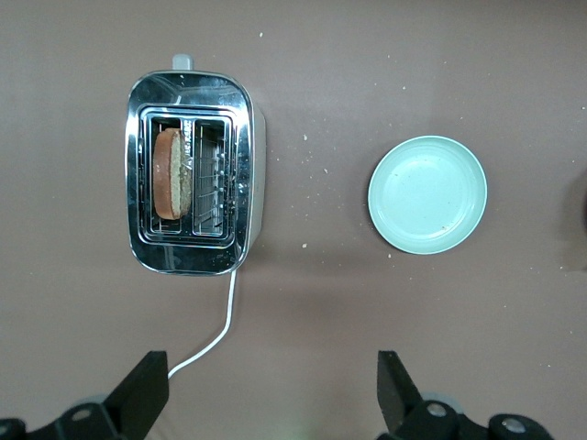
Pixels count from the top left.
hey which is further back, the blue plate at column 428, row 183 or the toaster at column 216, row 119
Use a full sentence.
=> Given the blue plate at column 428, row 183 and the toaster at column 216, row 119, the farther one from the lens is the blue plate.
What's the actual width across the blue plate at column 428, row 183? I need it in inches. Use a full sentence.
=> The physical width of the blue plate at column 428, row 183 comes out to 7.8 inches.
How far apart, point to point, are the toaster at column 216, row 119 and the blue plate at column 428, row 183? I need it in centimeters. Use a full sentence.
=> As the crow flies, the toaster at column 216, row 119 to the blue plate at column 428, row 183 is 37.3 centimeters.
